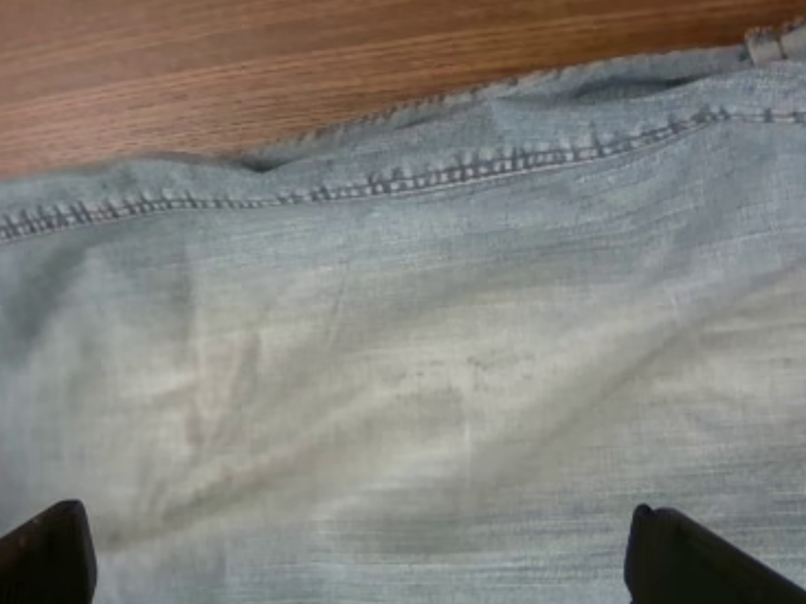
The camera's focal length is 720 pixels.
Question: Along the tool's pointing axis, how far past the tip is the denim shorts at pixel column 598, row 288? (in cm) Just the number.
Answer: 14.8

Question: Where does the denim shorts at pixel column 598, row 288 sit laterally compared with the fingertips? (in cm)
Answer: right 7.5

